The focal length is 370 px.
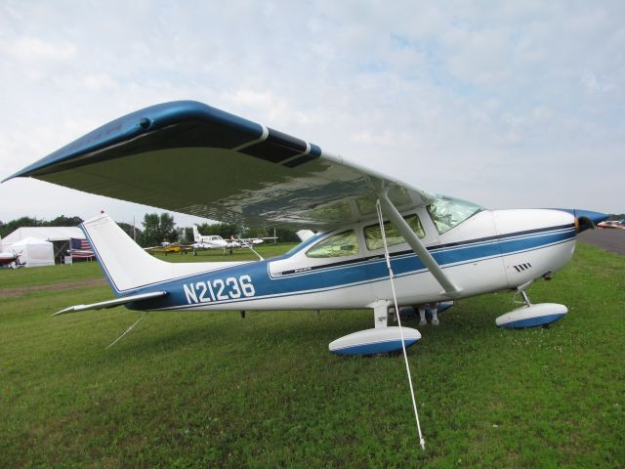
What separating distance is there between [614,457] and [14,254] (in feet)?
173

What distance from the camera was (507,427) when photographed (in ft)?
9.78

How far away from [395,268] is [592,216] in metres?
2.87

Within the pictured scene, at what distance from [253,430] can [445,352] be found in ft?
8.99

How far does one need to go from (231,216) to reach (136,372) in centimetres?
281

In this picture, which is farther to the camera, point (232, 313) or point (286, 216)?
point (232, 313)

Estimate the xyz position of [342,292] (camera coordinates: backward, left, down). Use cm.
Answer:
(-573, -46, 90)

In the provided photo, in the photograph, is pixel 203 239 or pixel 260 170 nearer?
pixel 260 170

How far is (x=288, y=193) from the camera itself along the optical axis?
13.1ft

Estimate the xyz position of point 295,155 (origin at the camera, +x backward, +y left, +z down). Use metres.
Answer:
(-2.84, 0.13, -0.60)

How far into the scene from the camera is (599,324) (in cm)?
536

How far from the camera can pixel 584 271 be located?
10969 millimetres

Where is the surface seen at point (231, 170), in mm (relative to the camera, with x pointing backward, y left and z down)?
(-2988, 649, -515)

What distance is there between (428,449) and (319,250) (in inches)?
138

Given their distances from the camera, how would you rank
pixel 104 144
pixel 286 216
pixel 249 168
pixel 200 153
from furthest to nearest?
pixel 286 216 > pixel 249 168 > pixel 200 153 > pixel 104 144

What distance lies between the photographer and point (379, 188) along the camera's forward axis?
4.18 metres

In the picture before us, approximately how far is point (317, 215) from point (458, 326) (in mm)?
3082

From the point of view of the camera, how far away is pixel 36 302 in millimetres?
14070

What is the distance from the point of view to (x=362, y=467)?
2742 mm

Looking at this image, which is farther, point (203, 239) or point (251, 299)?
point (203, 239)

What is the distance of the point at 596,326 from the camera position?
527 centimetres

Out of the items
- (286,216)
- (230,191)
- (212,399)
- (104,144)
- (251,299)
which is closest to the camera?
(104,144)

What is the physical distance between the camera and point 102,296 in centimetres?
1392
